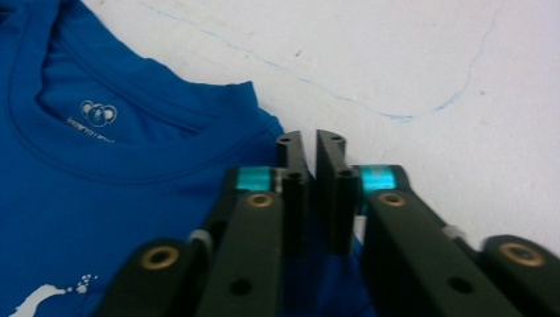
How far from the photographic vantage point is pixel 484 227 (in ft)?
0.337

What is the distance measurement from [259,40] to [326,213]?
10.3cm

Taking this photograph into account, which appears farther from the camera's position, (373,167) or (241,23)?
(241,23)

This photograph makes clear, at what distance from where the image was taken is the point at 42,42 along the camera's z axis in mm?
143

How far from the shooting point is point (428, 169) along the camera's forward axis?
0.114m

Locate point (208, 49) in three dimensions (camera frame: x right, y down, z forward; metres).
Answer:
(-0.037, -0.056, 0.147)

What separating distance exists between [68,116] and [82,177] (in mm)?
32

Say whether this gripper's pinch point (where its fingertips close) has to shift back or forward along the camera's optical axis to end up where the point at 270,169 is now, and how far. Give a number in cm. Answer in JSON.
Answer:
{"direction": "back", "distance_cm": 2.7}

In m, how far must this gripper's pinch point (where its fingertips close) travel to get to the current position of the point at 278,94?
0.042

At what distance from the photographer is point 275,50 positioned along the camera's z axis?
14.5cm

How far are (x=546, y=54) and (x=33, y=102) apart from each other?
0.790ft

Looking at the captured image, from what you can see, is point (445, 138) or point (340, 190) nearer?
point (340, 190)

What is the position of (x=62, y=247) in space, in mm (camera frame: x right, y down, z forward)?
(-78, 32, 102)

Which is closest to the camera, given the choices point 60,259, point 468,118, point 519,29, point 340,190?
point 340,190

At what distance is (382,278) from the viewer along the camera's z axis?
0.210ft

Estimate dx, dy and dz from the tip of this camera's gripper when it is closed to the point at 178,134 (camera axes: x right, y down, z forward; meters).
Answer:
(-0.051, -0.017, 0.008)

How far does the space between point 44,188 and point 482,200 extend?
6.68 inches

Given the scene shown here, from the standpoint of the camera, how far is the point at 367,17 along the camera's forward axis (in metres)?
0.154

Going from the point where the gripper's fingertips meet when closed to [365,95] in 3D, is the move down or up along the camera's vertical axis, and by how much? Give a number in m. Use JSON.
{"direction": "up", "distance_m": 0.035}

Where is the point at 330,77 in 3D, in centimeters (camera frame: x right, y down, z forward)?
(2.4, -3.8, 13.6)

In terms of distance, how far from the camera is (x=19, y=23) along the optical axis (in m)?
0.153

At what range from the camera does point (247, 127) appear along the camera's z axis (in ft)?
0.335

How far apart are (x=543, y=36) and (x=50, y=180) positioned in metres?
0.236

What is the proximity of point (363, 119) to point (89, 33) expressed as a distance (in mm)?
145

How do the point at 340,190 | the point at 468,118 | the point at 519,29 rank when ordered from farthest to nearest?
the point at 519,29
the point at 468,118
the point at 340,190

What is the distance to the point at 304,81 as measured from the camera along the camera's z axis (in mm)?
136

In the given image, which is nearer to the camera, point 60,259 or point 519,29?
point 60,259
